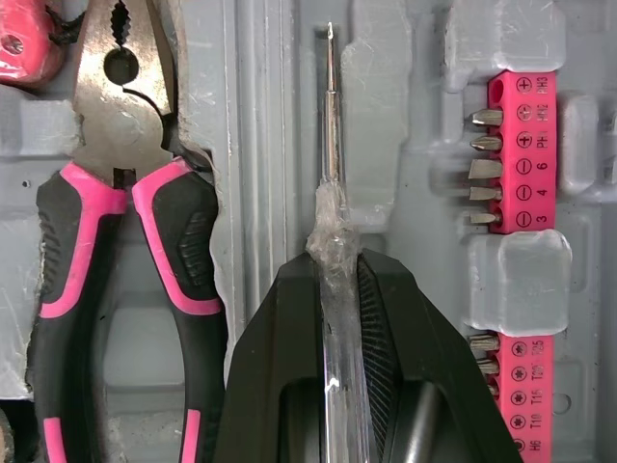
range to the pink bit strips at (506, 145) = 10.8 cm.
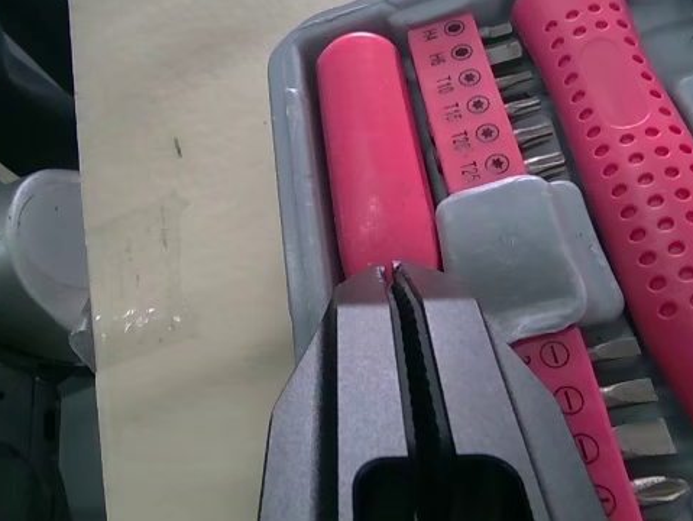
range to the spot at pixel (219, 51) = 17.6 cm.
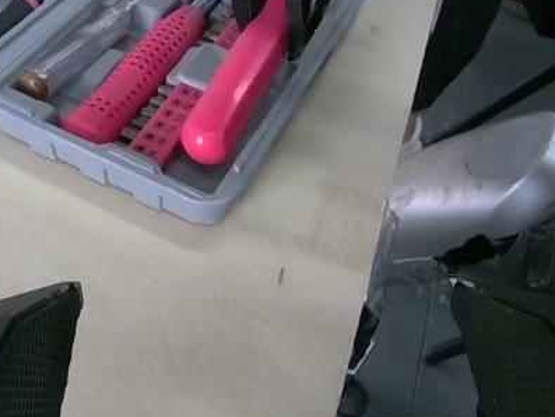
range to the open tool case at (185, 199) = 20.4 cm.
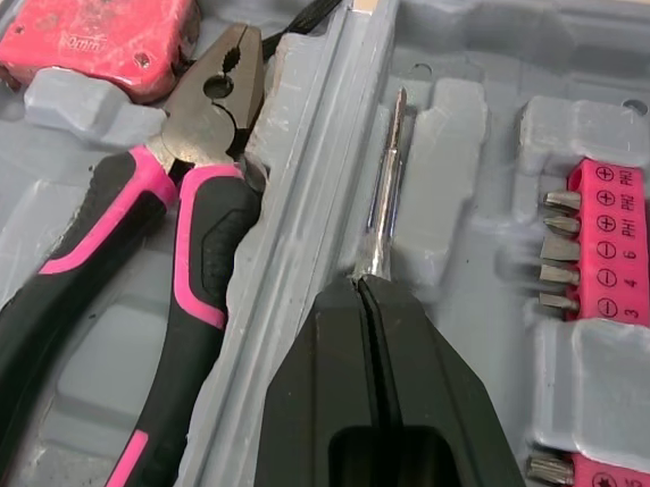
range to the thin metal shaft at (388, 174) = 12.7 cm.
